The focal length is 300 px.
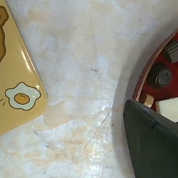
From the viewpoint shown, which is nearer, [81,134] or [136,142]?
[136,142]

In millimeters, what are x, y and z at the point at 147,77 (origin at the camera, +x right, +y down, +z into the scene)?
(64, -14, 350)

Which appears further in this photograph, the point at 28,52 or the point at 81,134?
the point at 81,134

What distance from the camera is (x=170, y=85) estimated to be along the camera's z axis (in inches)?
14.31

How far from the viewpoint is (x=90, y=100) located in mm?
340

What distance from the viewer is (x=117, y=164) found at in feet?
1.178

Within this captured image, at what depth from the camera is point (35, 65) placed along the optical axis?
0.315m

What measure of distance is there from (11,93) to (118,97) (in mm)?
125

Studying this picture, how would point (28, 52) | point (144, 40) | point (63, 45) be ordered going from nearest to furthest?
point (28, 52), point (63, 45), point (144, 40)

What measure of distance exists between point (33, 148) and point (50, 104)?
0.175 feet

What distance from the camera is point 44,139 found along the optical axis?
329mm

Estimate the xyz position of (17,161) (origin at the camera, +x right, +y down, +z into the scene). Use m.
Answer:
(-0.080, 0.081, 0.322)

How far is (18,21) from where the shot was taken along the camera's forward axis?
1.000ft

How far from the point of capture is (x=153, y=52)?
34.2cm

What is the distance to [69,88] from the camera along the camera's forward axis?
13.03 inches

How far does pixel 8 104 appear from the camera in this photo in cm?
29.9

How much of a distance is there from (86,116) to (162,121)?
0.736 feet

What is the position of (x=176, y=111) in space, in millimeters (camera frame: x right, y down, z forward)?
(94, 24, 351)

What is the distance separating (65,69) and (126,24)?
0.087 metres

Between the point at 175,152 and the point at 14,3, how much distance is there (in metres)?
0.253

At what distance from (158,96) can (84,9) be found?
13.1 cm

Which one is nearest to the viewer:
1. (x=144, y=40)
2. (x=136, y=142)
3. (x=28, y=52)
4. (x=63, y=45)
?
(x=136, y=142)
